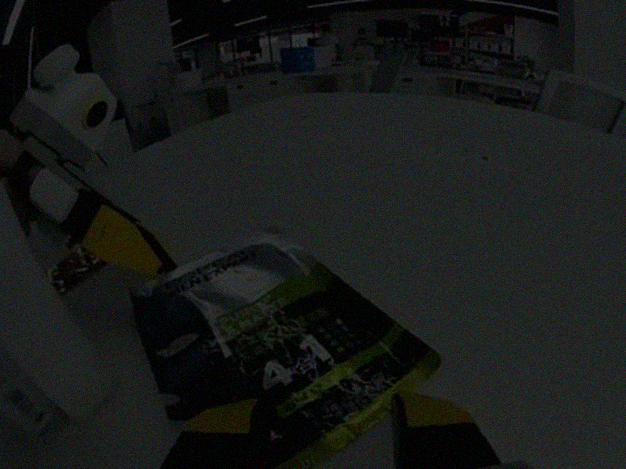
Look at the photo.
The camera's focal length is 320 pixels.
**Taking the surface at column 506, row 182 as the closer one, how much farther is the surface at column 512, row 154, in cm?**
7.8

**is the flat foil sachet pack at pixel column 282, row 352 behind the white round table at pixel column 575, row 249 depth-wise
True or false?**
false

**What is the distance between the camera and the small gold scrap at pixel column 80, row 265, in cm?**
23.6

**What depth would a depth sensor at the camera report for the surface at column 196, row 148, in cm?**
53.8

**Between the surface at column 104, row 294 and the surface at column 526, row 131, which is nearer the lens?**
surface at column 104, row 294

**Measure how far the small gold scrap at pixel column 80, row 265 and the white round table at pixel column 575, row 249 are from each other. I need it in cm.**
42.0

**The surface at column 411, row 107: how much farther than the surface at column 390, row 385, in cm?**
53.9

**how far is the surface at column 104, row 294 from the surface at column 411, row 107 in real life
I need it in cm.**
68.0

